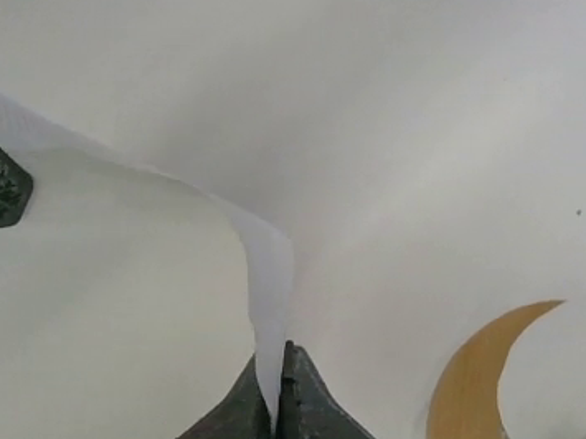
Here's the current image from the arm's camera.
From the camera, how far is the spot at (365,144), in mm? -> 455
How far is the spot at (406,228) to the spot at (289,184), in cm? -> 8.4
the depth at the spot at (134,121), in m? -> 0.460
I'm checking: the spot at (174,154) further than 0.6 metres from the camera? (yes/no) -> No
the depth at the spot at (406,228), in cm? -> 43.2
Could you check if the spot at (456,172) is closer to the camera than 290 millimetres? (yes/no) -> No
